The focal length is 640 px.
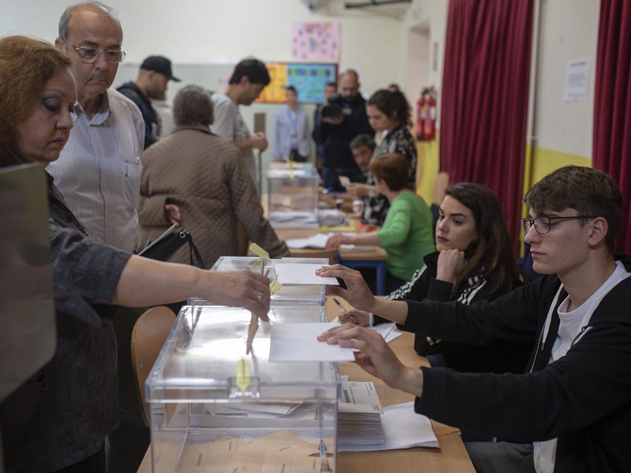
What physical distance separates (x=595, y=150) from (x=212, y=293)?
2177 millimetres

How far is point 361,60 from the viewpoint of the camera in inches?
346

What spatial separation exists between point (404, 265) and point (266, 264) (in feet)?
6.10

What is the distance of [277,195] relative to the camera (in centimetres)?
424

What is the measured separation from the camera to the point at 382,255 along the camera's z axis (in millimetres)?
3396

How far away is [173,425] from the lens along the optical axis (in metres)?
1.19

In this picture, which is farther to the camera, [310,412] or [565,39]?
[565,39]

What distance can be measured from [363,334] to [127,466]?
1110 millimetres

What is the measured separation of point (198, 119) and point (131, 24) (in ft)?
20.0

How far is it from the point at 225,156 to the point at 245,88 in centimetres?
118

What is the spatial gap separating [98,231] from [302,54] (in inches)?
283

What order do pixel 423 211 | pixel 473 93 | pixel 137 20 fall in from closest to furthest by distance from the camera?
pixel 423 211, pixel 473 93, pixel 137 20

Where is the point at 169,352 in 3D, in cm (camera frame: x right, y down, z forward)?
(-26, 21, 113)

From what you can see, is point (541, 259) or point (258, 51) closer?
point (541, 259)

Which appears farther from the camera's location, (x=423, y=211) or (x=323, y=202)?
(x=323, y=202)

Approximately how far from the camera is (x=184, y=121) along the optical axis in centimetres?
301

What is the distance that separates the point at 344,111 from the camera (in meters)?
6.85

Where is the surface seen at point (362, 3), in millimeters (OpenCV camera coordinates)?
(621, -3065, 8493)

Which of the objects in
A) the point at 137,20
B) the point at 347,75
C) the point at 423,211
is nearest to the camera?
the point at 423,211

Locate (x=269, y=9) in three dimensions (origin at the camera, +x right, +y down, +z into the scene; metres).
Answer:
(-0.62, -3.04, 8.61)

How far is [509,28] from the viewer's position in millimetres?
4289

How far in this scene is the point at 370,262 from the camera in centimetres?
341

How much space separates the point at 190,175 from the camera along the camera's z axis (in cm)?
288
